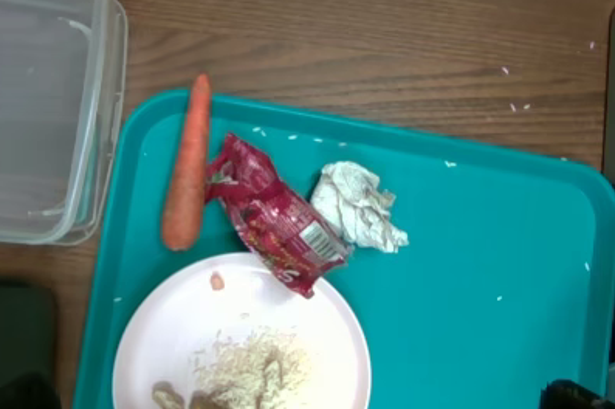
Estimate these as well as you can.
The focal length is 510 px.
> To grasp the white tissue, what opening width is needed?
It's about 4.2 cm across.
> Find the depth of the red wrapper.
37.6 cm from the camera.
